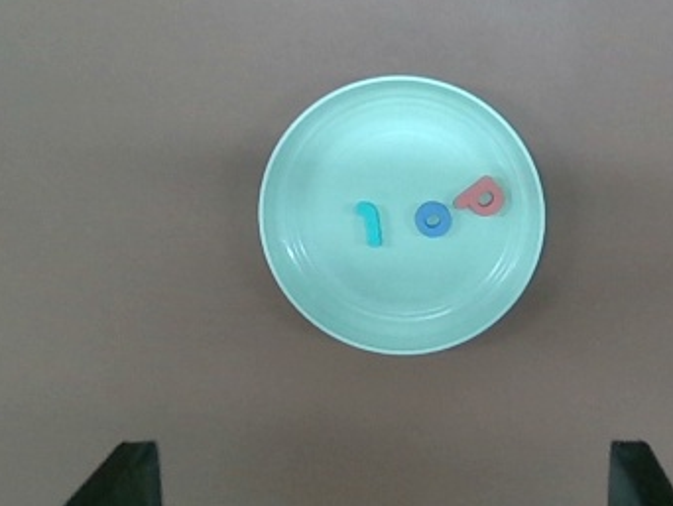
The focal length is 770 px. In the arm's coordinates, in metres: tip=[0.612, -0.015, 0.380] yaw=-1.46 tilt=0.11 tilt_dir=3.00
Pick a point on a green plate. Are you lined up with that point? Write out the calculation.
Green plate: at (400, 201)
Where the gripper would land: (435, 150)
Error right in the picture ≈ -0.026 m
Error up in the picture ≈ -0.036 m
Picture right, in the arm's axes = (cos(yaw), sin(yaw)) = (cos(-1.46), sin(-1.46)) = (0.111, -0.994)
Picture up, in the arm's axes = (-sin(yaw), cos(yaw)) = (0.994, 0.111)
Move = error right × picture right + error up × picture up = -0.026 × (0.111, -0.994) + (-0.036) × (0.994, 0.111) = (-0.039, 0.022) m
Target = tip + move = (0.612, -0.015) + (-0.039, 0.022) = (0.573, 0.007) m
Length of the move = √((-0.039)² + 0.022²) = 0.045 m
Lined up (within 0.02 m)? 0.045 ≥ 0.02, so no
